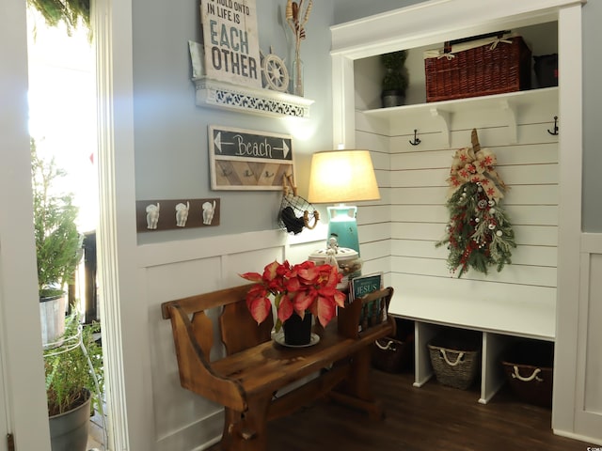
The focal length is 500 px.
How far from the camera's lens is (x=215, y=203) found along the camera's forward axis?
2.28 metres

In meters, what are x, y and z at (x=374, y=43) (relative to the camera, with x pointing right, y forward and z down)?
(0.42, 2.81, -1.03)

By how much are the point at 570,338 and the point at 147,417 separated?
1.91 m

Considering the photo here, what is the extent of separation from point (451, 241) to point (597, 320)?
1.11 metres

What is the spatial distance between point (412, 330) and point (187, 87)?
6.64ft

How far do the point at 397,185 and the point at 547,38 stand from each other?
130 centimetres

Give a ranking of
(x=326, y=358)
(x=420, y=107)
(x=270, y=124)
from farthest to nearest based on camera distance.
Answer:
(x=420, y=107)
(x=270, y=124)
(x=326, y=358)

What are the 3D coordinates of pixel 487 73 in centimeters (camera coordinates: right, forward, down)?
(107, 286, -87)

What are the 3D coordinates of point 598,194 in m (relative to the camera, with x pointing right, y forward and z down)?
(1.32, 2.20, -0.14)

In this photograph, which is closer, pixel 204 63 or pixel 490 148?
pixel 204 63

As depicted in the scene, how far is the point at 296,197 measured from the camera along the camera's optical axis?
2.71m

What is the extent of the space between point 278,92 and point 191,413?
158cm

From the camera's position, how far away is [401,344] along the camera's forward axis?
121 inches

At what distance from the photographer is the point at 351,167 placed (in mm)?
2609

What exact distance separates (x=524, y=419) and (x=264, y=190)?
5.76 ft

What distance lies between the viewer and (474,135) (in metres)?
3.13

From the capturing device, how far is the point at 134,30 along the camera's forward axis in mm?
1954

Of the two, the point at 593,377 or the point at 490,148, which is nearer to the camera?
the point at 593,377

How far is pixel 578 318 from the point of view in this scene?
227 centimetres

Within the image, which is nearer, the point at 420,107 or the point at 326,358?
the point at 326,358

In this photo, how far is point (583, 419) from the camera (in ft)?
7.48

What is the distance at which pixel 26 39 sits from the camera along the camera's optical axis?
1.65 m

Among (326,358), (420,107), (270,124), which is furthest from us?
(420,107)
